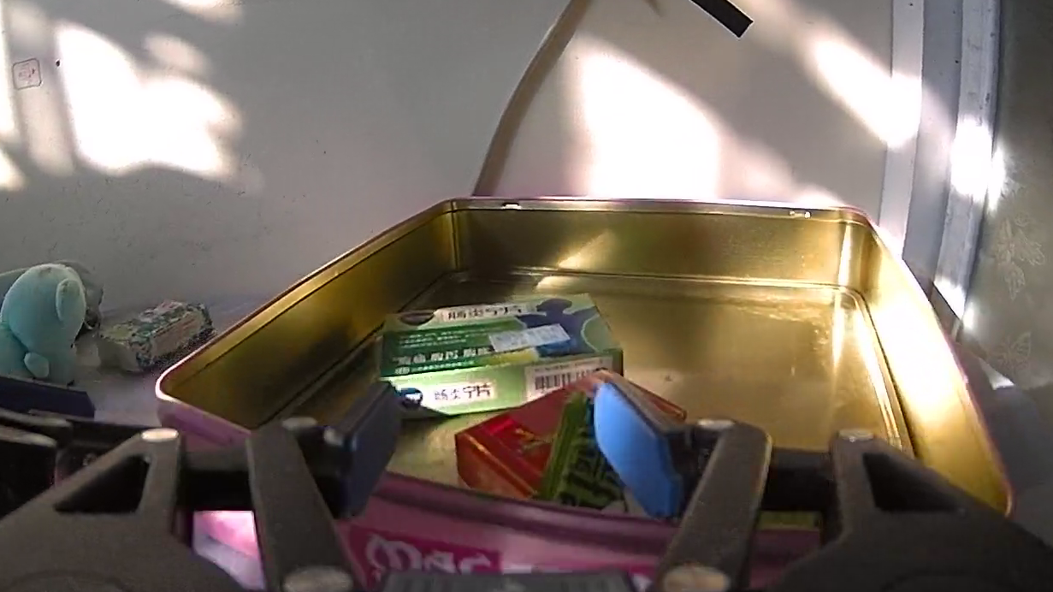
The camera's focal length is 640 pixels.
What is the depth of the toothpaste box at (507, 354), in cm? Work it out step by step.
True size ≈ 12.1 cm
Edges: (379, 368), (617, 343)
Size in pixels = √((617 - 379)² + (368 - 343)²) = 239 px
Depth = focal length · true size / size in pixels = 640 · 12.1 / 239 = 32.4 cm
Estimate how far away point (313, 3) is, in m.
0.42
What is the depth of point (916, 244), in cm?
48.6
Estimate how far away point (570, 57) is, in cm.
45.4
